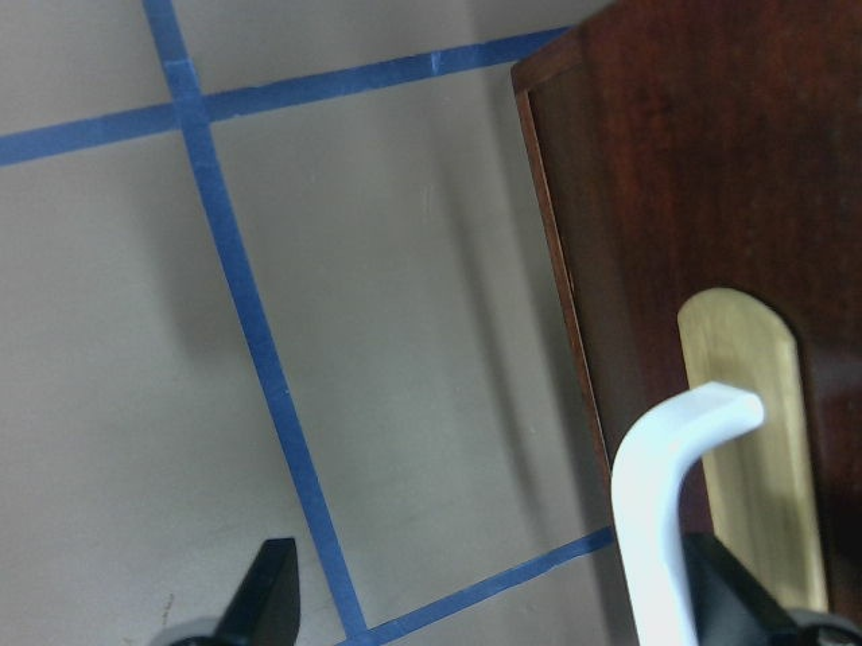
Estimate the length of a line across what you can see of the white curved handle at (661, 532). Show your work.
Actual size ≈ 6.2 cm
Opposite edges: (635, 621), (706, 383)
Size in the image = √((706 − 635)² + (621 − 383)²) = 248 px
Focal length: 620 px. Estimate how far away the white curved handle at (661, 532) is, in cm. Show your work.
Depth = focal length × actual size ÷ size in the image = 620 × 6.2 ÷ 248 = 15.5 cm
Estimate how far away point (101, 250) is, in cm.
23.4
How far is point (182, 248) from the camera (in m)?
0.24
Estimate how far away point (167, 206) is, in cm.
23.9
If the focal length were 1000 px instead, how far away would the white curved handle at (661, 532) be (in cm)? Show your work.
Depth = focal length × actual size ÷ size in the image = 1000 × 6.2 ÷ 248 = 25.0 cm
